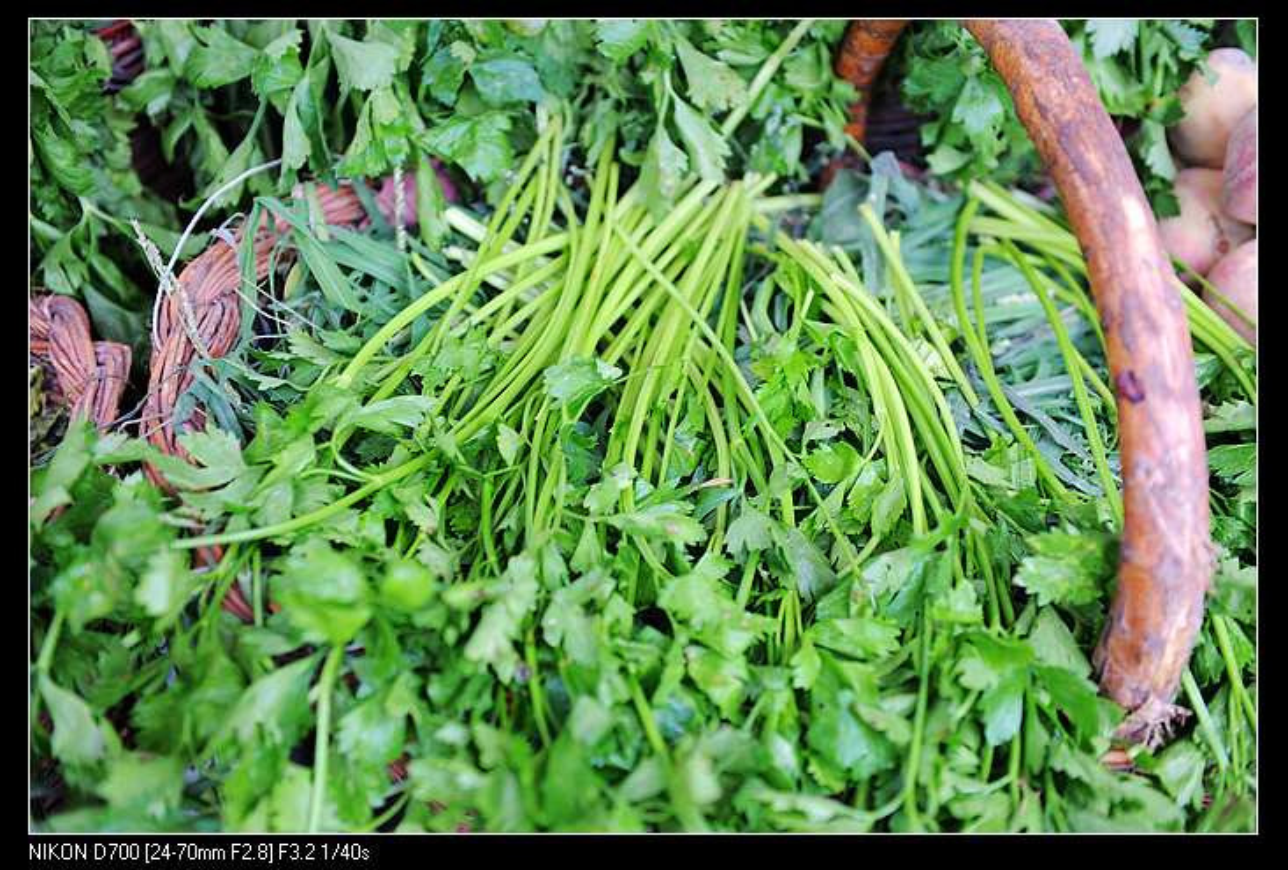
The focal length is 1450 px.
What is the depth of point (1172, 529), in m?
0.550
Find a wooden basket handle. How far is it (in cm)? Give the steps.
Location: (1132, 368)
Edge pixels: (1048, 20), (1179, 710)
Span in the image = √((1179 - 1048)² + (710 - 20)²) = 702 px
Physical span ≈ 27.5 cm
Depth = focal length · physical span / span in the image = 1450 · 27.5 / 702 = 56.8 cm
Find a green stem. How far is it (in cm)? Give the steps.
Location: (324, 735)
Edge pixels: (313, 832), (336, 644)
Span in the image = √((336 - 313)² + (832 - 644)²) = 189 px
Physical span ≈ 7.2 cm
Depth = focal length · physical span / span in the image = 1450 · 7.2 / 189 = 55.2 cm
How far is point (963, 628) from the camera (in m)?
0.578
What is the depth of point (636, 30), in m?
0.764
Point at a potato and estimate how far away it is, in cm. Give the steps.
Location: (1215, 108)
Edge pixels: (1188, 164), (1239, 50)
Span in the image = √((1239 - 1188)² + (164 - 50)²) = 125 px
Physical span ≈ 7.4 cm
Depth = focal length · physical span / span in the image = 1450 · 7.4 / 125 = 85.8 cm
